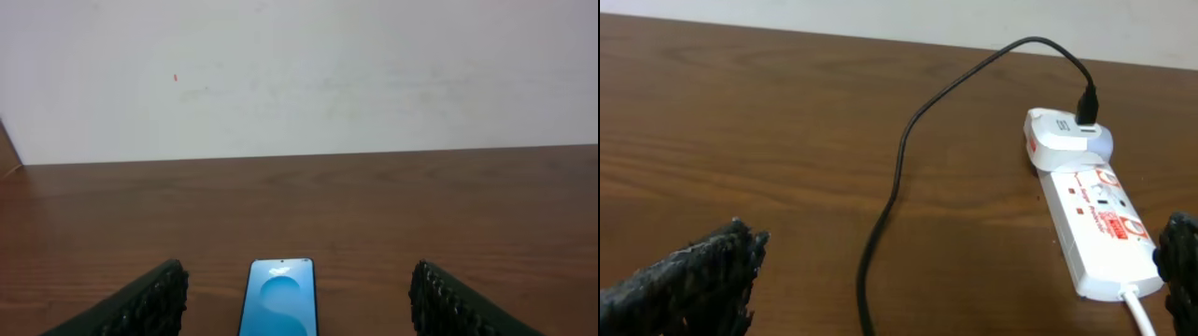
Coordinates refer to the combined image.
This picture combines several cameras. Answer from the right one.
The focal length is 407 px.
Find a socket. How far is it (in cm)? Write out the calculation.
Position in the image: (1099, 217)
Edge pixels: (1060, 243), (1138, 218)
Span in the image = √((1138 - 1060)² + (243 - 218)²) = 82 px
Actual span ≈ 6.3 cm
Distance from the camera = focal length · actual span / span in the image = 407 · 6.3 / 82 = 31.3 cm
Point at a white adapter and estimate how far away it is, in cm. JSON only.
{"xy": [1063, 131], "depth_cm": 34.1}
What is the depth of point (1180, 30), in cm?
60.1
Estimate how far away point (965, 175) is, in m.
0.372
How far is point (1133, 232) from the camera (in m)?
0.296
